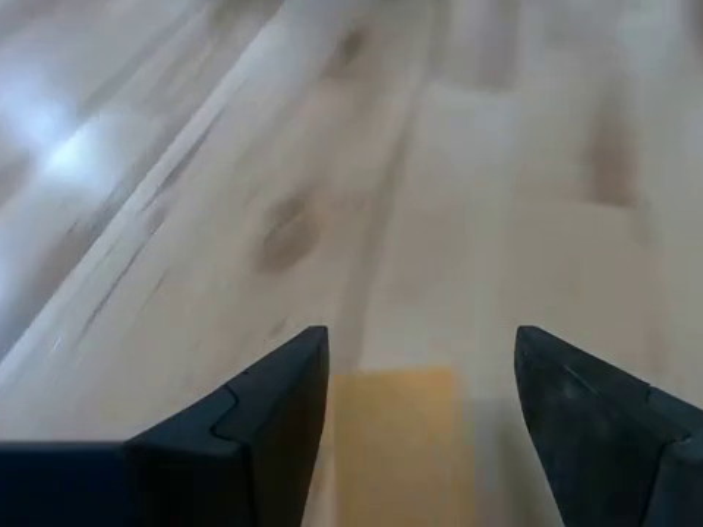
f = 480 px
What's the depth of the orange-yellow block at 396,438 in this frame (inches)? Use a full sentence.
Answer:
In this image, the depth of the orange-yellow block at 396,438 is roughly 4.4 in.
The orange-yellow block at 396,438 to the spot at 655,128, how far (inches)? Use a full sentence.
Answer:
The distance separating the orange-yellow block at 396,438 and the spot at 655,128 is roughly 6.5 in.
Relative to the camera, is the spot at 3,73 nearer than the spot at 655,128? Answer yes or no.
Answer:
No
